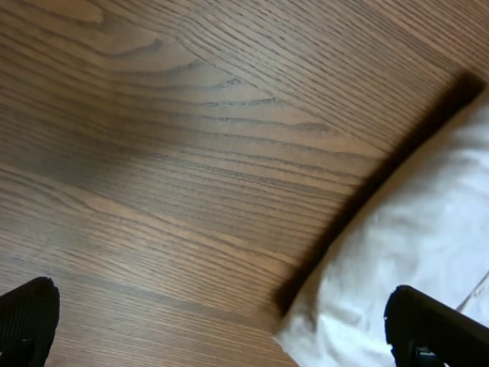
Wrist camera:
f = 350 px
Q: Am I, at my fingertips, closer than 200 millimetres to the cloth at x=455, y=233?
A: No.
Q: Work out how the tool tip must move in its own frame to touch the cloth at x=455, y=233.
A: 202 millimetres right, 106 millimetres down, 178 millimetres forward.
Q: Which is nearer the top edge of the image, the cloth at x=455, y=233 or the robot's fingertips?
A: The cloth at x=455, y=233.
